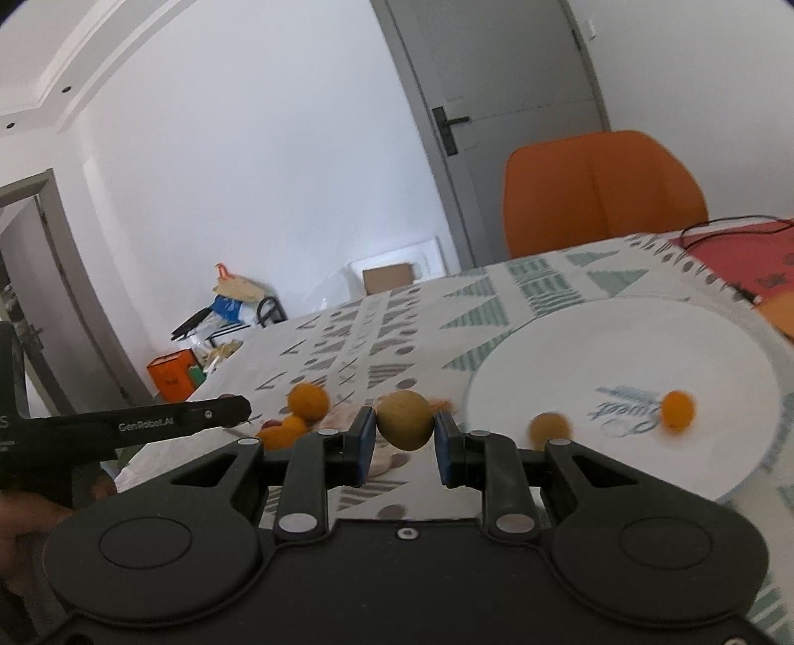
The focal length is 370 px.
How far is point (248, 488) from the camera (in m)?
0.072
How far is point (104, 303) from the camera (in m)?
1.999
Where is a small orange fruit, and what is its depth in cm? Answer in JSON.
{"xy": [307, 399], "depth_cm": 32.1}
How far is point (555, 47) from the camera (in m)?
1.242
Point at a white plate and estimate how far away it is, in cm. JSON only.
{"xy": [602, 363], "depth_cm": 25.5}
